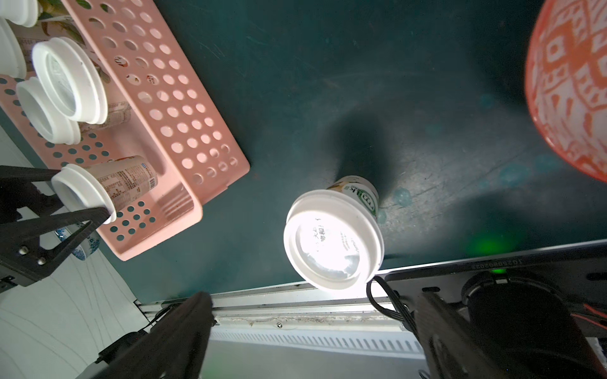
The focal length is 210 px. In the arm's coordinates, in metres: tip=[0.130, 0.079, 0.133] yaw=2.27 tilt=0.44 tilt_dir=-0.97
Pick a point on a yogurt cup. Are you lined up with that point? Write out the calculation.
Yogurt cup: pixel (332, 237)
Going straight down, the gripper lands at: (343, 240)
Offset right in the image ~ -0.008 m
Offset up in the image ~ 0.000 m
Image right, in the arm's axes = (cos(yaw), sin(yaw)) = (cos(2.27), sin(2.27)) = (-0.644, 0.765)
Image up, in the arm's axes = (-sin(yaw), cos(yaw)) = (-0.765, -0.644)
Move = offset right * image right + offset up * image up = -0.008 * (-0.644, 0.765) + 0.000 * (-0.765, -0.644) = (0.005, -0.006) m
Target = tip + move = (0.130, 0.079) + (0.005, -0.006) = (0.135, 0.073) m
Distance to move = sqrt(0.005**2 + (-0.006)**2) = 0.008 m
Lined up (within 0.02 m)? 0.008 < 0.02, so yes
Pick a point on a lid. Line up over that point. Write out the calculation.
Lid: pixel (58, 129)
Going straight down, the gripper lands at: (343, 240)
Offset right in the image ~ -0.333 m
Offset up in the image ~ 0.040 m
Image right, in the arm's axes = (cos(yaw), sin(yaw)) = (cos(2.27), sin(2.27)) = (-0.644, 0.765)
Image up, in the arm's axes = (-sin(yaw), cos(yaw)) = (-0.765, -0.644)
Move = offset right * image right + offset up * image up = -0.333 * (-0.644, 0.765) + 0.040 * (-0.765, -0.644) = (0.184, -0.281) m
Target = tip + move = (0.130, 0.079) + (0.184, -0.281) = (0.314, -0.202) m
Distance to move = sqrt(0.184**2 + (-0.281)**2) = 0.336 m
Lined up before moving (within 0.02 m)? 0.336 >= 0.02, so no
